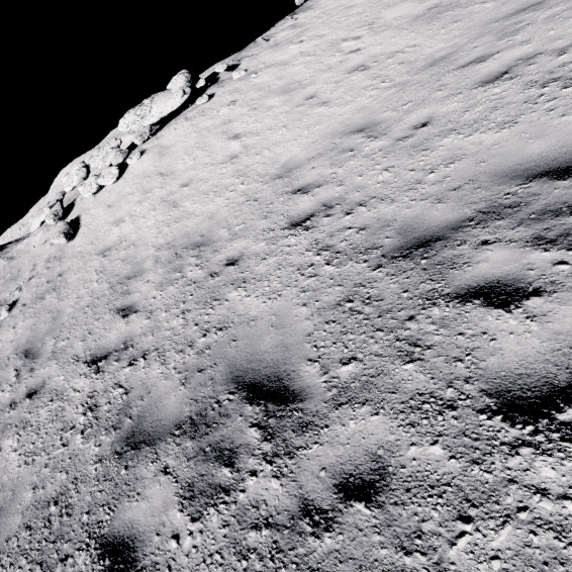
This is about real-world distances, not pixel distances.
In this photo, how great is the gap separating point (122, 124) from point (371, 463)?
571 inches

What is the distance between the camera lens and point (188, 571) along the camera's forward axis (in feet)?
8.14

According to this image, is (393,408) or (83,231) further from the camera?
(83,231)

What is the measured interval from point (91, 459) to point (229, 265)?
3378 mm

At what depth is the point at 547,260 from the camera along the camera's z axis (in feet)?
9.71

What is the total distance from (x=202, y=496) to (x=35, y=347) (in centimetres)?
575

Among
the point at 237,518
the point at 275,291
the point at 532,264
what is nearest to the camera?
the point at 237,518

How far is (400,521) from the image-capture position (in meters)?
2.10

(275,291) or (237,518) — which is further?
(275,291)

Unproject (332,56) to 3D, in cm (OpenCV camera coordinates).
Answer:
(138, -679, 982)

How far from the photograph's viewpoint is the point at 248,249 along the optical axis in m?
5.75

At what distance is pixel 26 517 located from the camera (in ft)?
12.0

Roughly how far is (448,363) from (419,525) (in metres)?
1.22

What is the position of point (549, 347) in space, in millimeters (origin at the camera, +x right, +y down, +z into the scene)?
(1965, 461, 2431)

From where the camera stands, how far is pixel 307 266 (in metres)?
4.72

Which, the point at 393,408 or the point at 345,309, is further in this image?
the point at 345,309

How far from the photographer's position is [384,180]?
5.30 metres

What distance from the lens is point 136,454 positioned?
3.63m

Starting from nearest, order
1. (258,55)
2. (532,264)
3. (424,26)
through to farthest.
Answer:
1. (532,264)
2. (424,26)
3. (258,55)

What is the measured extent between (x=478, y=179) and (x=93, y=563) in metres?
5.96

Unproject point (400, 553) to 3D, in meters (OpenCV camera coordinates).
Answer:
(0.72, 1.68, 1.99)

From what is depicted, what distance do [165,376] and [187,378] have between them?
457 mm

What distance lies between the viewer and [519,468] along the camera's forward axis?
2.01 m
